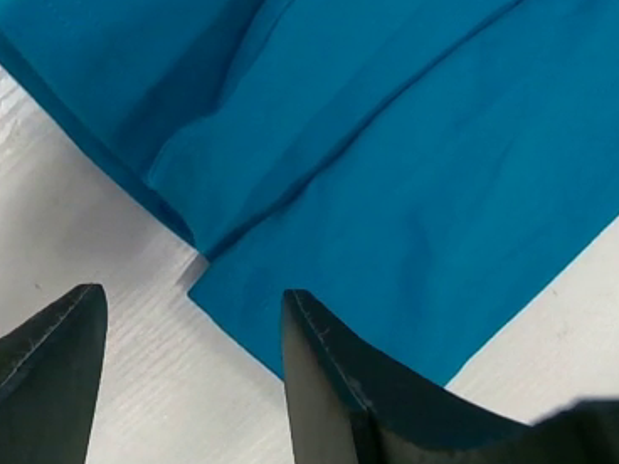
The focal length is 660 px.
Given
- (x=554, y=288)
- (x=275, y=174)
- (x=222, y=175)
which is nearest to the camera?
(x=222, y=175)

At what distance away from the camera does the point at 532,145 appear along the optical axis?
0.794 ft

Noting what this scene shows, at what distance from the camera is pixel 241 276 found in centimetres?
22.1

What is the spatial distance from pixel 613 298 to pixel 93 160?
213 mm

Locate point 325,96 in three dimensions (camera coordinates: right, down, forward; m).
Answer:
(0.005, -0.043, 0.212)

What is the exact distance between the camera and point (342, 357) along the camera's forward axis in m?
0.102

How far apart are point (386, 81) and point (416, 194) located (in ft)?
0.130

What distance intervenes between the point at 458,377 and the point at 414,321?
0.129 ft

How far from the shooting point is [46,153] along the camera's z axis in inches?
7.75

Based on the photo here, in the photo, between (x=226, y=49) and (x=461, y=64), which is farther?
(x=461, y=64)

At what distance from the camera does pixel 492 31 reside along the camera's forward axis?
23.1 cm

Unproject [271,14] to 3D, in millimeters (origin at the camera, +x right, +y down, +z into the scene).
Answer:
(-11, -64, 191)

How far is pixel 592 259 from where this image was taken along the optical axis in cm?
27.6

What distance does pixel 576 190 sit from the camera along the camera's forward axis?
0.256 metres

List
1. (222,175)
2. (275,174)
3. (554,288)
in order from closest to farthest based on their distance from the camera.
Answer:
1. (222,175)
2. (275,174)
3. (554,288)

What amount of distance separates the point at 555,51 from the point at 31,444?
8.45 inches

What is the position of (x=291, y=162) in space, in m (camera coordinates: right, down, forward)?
(-0.006, -0.023, 0.220)

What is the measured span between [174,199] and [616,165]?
171mm

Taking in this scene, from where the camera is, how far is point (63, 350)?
10.8 cm

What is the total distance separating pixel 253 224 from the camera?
0.222m

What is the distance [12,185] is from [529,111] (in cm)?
17.5

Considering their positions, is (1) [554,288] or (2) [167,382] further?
(1) [554,288]

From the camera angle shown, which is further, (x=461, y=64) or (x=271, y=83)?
(x=461, y=64)
